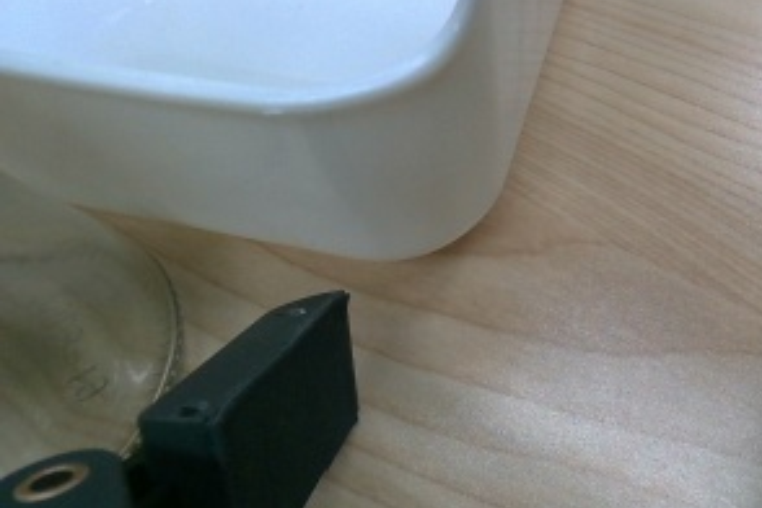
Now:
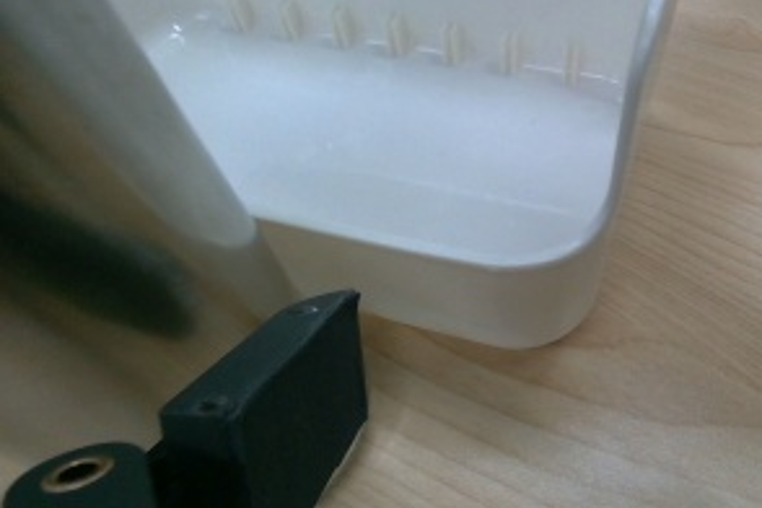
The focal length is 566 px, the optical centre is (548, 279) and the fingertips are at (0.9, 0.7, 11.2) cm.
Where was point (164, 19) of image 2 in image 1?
out of view
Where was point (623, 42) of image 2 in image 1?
out of view
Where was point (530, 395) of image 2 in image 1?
[416, 325]
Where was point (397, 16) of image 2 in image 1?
out of view
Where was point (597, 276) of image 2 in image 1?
[501, 149]
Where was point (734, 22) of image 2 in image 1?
out of view
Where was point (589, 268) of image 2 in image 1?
[475, 126]
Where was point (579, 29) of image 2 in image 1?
out of view
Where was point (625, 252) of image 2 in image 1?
[554, 126]
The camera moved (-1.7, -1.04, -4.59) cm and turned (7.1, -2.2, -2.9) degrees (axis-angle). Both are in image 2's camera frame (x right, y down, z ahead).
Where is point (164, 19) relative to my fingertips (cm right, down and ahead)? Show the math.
Match in image 1: out of view, so can't triangulate
Depth by eye ≈ 24.7 cm
Right of the camera ≈ -17.0 cm
Down from the camera ≈ -11.5 cm
Offset = (right, down, depth) - fingertips = (-17.0, -11.5, 24.7) - (0.9, 0.7, 11.2) = (-17.9, -12.2, 13.5) cm
Is that point where the fingertips would close? no
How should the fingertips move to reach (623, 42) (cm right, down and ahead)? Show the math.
Match in image 1: out of view, so can't triangulate
Depth by eye ≈ 20.8 cm
Right of the camera = (x - centre x) × depth / focal length = (623 - 548) × 20.8 / 566 = 2.8 cm
Down from the camera = (y - centre y) × depth / focal length = (42 - 279) × 20.8 / 566 = -8.7 cm
Offset = (right, down, depth) - fingertips = (2.8, -8.7, 20.8) - (0.9, 0.7, 11.2) = (1.9, -9.4, 9.6) cm
Is that point where the fingertips would close? no
